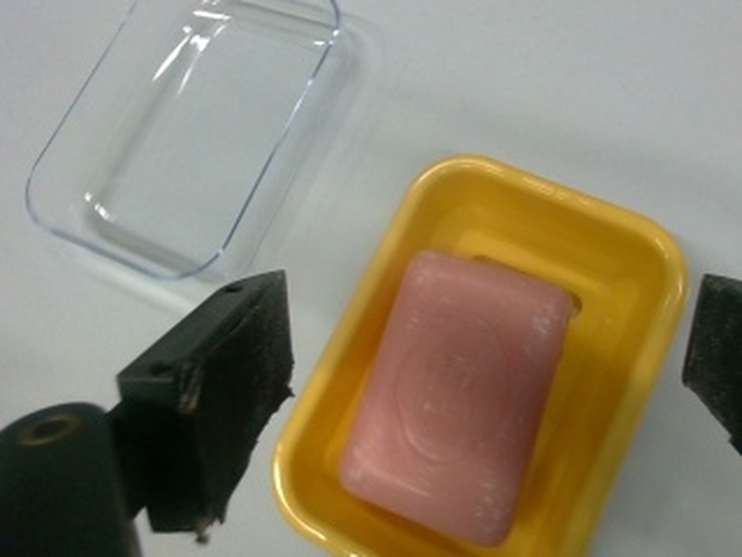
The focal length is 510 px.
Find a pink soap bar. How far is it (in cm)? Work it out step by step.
Pixel: (457, 407)
Edge pixels: (416, 520), (496, 265)
Size in the image = √((496 - 416)² + (520 - 265)²) = 267 px
Real size ≈ 7.6 cm
Depth = focal length × real size / size in the image = 510 × 7.6 / 267 = 14.5 cm
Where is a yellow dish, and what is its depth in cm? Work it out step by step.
Pixel: (629, 302)
Edge pixels: (339, 325), (629, 443)
Size in the image = √((629 - 339)² + (443 - 325)²) = 313 px
Real size ≈ 9.2 cm
Depth = focal length × real size / size in the image = 510 × 9.2 / 313 = 15.0 cm
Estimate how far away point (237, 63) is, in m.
0.234
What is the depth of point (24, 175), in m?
0.236
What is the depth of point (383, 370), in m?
0.149
